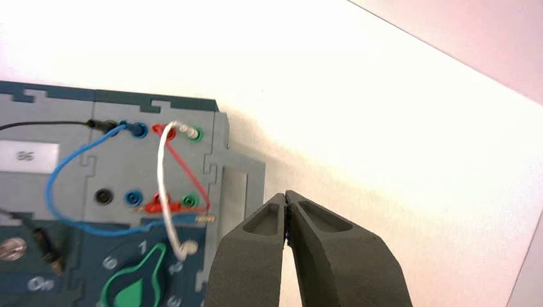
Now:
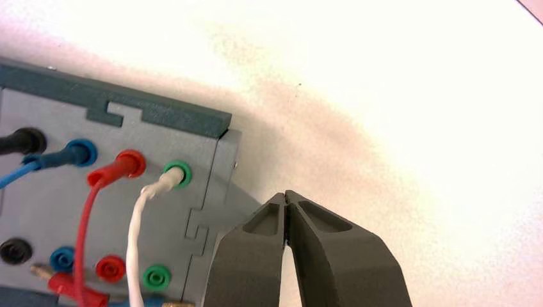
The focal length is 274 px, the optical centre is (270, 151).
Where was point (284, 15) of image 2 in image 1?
[242, 51]
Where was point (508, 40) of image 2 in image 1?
[384, 43]
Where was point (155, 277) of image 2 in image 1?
[188, 201]
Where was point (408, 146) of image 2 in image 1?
[341, 118]
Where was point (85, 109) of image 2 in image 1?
[139, 106]
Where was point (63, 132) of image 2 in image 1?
[128, 120]
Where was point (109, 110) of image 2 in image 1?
[152, 104]
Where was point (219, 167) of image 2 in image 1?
[218, 127]
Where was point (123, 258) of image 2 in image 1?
[168, 191]
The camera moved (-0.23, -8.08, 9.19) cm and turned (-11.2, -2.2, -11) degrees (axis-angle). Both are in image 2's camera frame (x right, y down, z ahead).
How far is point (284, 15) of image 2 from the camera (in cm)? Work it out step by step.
Same point in image 1: (242, 51)
Lens distortion: small
Corrected for the turn = (242, 51) rotated by (11.2, 2.2, 11) degrees = (277, -18)
Parallax in y = -18 - 15 = -33 px
Pixels from centre = -18 - 151 = -169 px
Depth = (focal length · move down - pixels from centre · move ahead) / parallax = (274 · (-8.08) - (-169) · 9.19) / (-33) = (-2213.92 - (-1553.11)) / (-33) = -660.81 / (-33) = 20.0 cm
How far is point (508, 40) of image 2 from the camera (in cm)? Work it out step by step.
Same point in image 1: (384, 43)
Lens distortion: small
Corrected for the turn = (384, 43) rotated by (11.2, 2.2, 11) degrees = (435, 1)
Parallax in x = 435 - 508 = -73 px
Pixels from centre = 435 - 270 = 165 px
Depth = (focal length · move right - pixels from centre · move ahead) / parallax = (274 · (-0.23) - 165 · 9.19) / (-73) = (-63.02 - 1516.35) / (-73) = -1579.37 / (-73) = 21.6 cm
